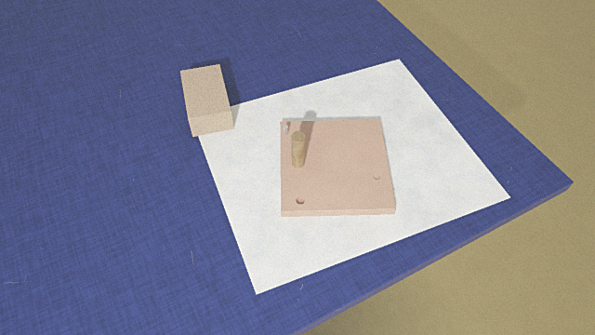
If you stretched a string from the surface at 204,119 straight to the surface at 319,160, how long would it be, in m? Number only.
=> 0.216
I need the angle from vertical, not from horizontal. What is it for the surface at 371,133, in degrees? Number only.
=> 90
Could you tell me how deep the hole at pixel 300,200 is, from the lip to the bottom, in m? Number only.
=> 0.006
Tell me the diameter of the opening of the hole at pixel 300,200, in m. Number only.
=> 0.014
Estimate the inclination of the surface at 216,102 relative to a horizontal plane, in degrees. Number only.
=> 0
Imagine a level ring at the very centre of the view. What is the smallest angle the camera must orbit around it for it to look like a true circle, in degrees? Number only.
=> 37
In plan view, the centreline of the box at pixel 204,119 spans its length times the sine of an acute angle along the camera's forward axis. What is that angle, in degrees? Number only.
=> 75
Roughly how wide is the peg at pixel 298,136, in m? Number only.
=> 0.022
